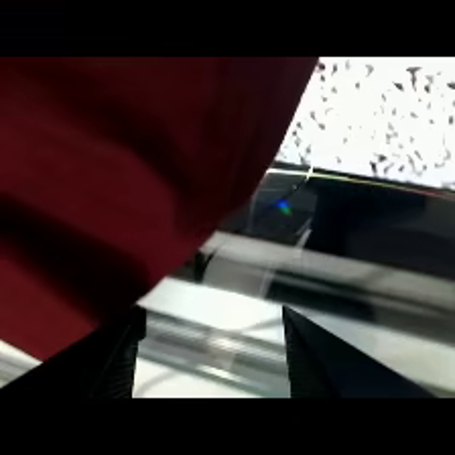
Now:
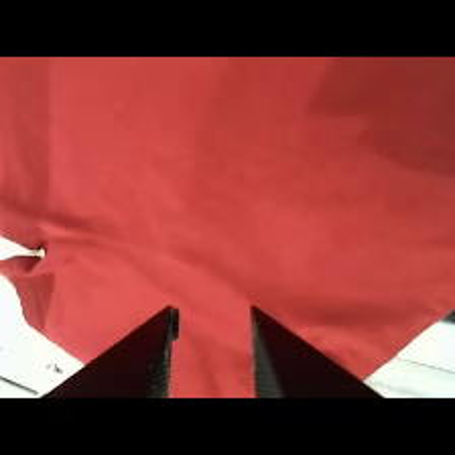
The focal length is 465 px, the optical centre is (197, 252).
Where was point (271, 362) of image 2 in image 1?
on the gripper
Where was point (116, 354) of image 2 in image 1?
on the gripper
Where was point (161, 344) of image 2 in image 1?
on the gripper
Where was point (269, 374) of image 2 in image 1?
on the gripper
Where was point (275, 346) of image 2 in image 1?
on the gripper
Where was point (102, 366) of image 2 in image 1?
on the gripper
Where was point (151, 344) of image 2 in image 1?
on the gripper
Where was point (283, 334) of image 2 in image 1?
on the gripper
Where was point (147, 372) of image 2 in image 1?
on the gripper
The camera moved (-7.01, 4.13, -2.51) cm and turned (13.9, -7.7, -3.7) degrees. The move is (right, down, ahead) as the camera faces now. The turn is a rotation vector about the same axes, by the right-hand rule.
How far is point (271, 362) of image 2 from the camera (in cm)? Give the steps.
In image 1: it moves with the camera, so can't triangulate
Depth: about 13.1 cm
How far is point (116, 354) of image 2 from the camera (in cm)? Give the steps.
In image 1: it moves with the camera, so can't triangulate
Depth: about 12.4 cm
